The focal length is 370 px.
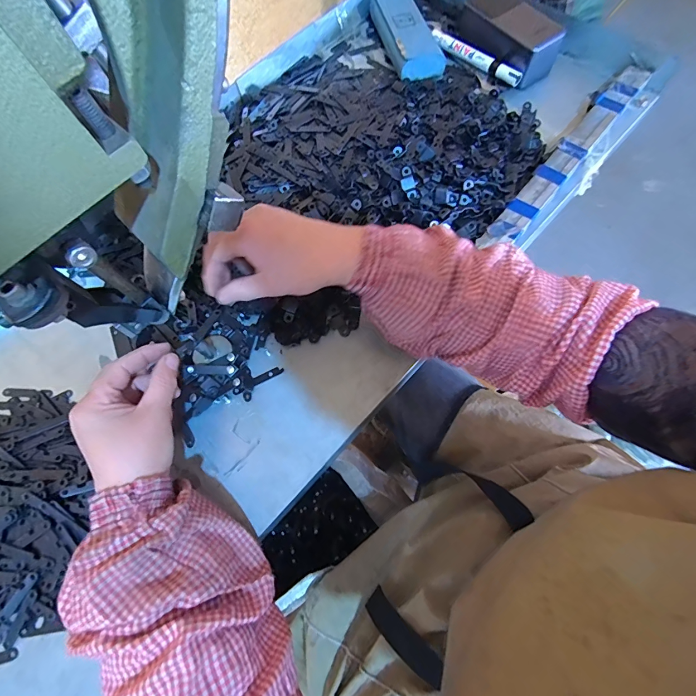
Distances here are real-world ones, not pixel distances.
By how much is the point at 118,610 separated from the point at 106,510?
0.06 m

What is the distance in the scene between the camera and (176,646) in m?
0.23

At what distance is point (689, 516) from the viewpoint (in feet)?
0.67

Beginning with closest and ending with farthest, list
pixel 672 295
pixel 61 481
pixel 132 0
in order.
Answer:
pixel 132 0 → pixel 61 481 → pixel 672 295

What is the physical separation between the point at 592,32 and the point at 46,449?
2.567 ft

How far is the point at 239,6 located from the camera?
3.682ft

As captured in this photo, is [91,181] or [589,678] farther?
[589,678]

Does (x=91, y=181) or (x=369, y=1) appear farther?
(x=369, y=1)

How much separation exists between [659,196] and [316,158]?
1.54 m

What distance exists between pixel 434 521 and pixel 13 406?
48.7 cm

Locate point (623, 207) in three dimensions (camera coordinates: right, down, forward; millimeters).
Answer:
(975, -497, 1305)

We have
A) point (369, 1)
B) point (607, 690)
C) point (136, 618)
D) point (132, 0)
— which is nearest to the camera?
point (132, 0)

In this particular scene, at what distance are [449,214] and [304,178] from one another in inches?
6.59

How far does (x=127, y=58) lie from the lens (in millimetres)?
155

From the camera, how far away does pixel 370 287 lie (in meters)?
0.30

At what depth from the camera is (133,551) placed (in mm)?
246

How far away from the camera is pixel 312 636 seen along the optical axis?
19.51 inches

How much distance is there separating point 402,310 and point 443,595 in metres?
0.31

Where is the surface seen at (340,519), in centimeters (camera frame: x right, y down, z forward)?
(-1.3, 30.3, 65.0)

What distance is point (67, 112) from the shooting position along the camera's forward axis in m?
0.13

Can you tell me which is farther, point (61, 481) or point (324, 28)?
point (324, 28)

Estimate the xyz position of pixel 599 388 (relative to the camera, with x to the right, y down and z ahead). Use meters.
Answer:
(0.193, 0.031, 0.282)

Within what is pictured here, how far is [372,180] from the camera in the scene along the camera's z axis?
40.9cm
